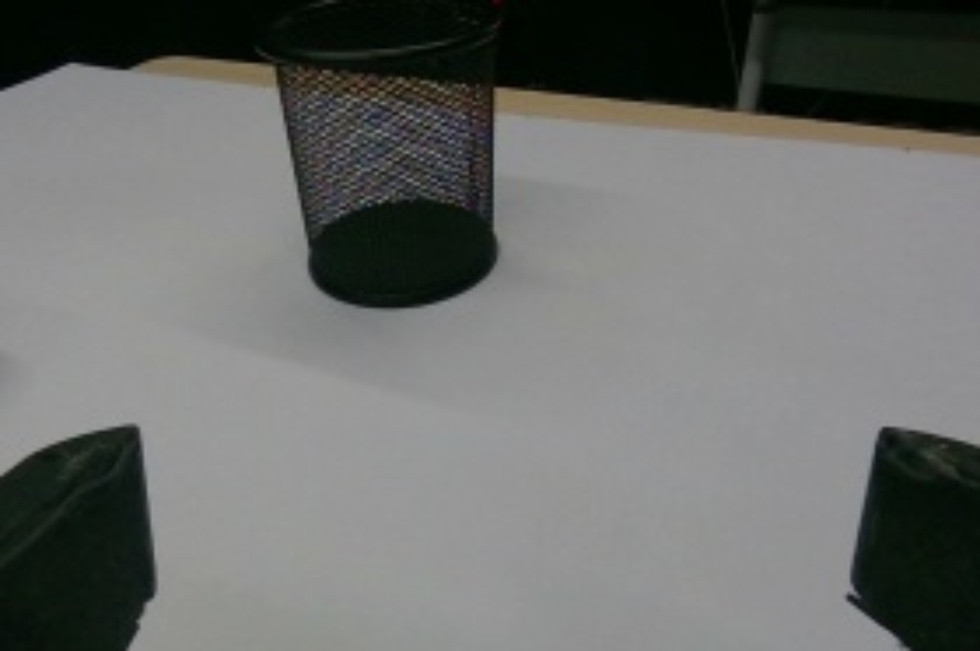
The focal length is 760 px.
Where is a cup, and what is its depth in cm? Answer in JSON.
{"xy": [379, 54], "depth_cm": 24.3}
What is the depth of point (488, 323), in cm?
29.6
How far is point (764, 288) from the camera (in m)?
0.299
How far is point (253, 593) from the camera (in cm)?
20.7
